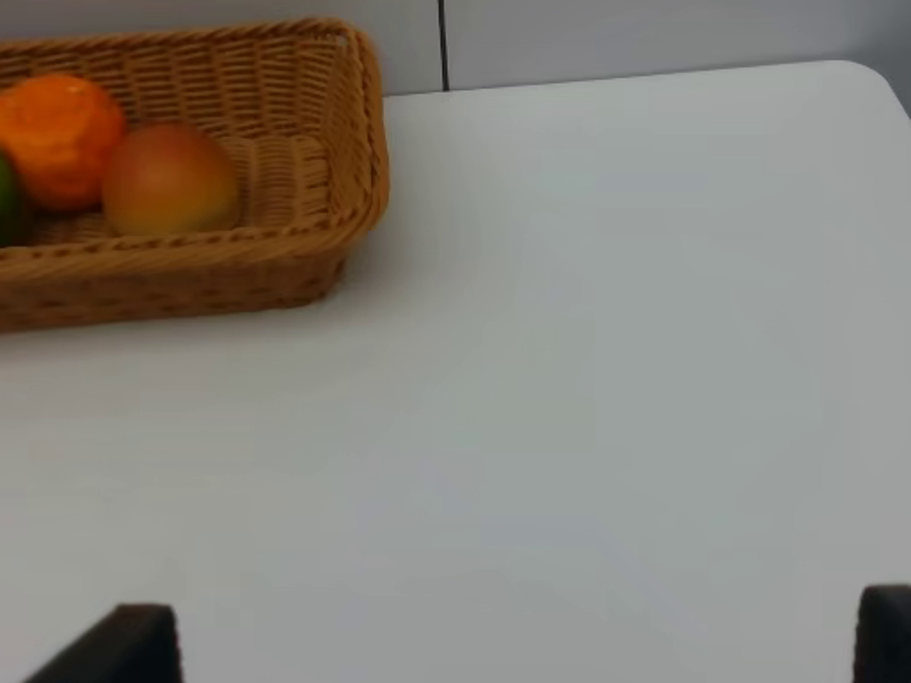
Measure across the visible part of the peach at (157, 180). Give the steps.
True span: about 6.6 cm
Edge pixels: (103, 180), (238, 180)
Apparent span = 238 - 103 = 135 px
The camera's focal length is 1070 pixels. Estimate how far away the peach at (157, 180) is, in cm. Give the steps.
Depth = focal length * true span / apparent span = 1070 * 6.6 / 135 = 52.3 cm
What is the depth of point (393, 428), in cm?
49.6
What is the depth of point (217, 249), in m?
0.485
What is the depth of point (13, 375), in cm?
52.5
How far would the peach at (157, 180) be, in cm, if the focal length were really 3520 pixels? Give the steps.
Depth = focal length * true span / apparent span = 3520 * 6.6 / 135 = 172.1 cm
